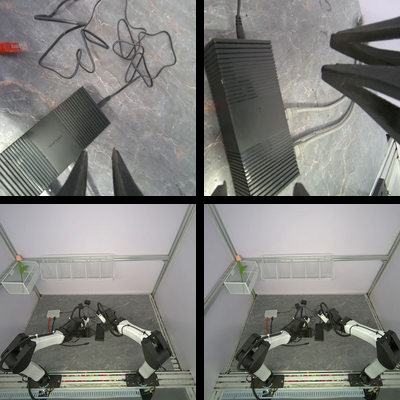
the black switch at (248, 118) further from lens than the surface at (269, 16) No.
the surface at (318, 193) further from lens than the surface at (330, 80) Yes.
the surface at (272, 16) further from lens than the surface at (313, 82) No.
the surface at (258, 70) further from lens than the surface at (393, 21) Yes.
